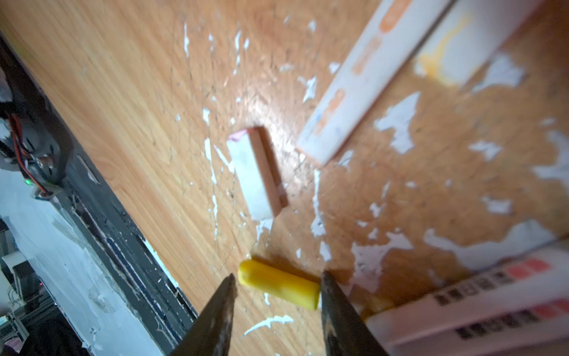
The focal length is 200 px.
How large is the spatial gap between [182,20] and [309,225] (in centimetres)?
10.3

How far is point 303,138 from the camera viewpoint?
0.070 meters

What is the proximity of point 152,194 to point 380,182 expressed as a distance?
0.145 m

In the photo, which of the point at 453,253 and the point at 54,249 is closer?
the point at 453,253

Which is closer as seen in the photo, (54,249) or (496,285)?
(496,285)

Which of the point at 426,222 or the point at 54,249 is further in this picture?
the point at 54,249

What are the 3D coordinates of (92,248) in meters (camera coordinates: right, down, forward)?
(-0.214, 0.082, 0.229)

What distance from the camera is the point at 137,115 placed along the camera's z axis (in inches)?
4.85

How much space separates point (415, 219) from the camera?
0.232 feet

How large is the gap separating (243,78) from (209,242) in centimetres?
9.5

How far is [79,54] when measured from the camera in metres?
0.132

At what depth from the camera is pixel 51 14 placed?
0.437ft

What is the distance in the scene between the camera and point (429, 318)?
6.9cm

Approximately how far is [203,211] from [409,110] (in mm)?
112

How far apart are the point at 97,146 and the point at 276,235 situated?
0.525 feet

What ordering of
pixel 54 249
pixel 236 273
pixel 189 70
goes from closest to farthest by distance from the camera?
pixel 189 70, pixel 236 273, pixel 54 249

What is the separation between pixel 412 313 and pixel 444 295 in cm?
1.4

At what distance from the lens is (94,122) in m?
0.148

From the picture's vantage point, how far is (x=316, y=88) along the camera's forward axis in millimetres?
73

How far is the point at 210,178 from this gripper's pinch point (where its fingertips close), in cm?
6.2

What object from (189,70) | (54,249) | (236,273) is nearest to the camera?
(189,70)

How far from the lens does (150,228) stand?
15.7 cm

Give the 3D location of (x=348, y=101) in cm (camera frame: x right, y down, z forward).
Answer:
(2.1, -2.0, 6.0)

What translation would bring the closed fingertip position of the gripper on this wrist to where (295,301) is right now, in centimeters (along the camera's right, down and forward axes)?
(0.9, 0.9, 0.4)

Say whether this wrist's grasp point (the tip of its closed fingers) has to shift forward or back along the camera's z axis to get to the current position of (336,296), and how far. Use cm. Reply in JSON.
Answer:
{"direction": "back", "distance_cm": 1.7}

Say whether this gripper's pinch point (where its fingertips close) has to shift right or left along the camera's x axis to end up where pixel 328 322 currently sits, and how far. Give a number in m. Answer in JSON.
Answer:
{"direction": "right", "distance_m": 0.022}

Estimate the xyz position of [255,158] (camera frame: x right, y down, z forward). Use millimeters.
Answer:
(-10, -5, 83)
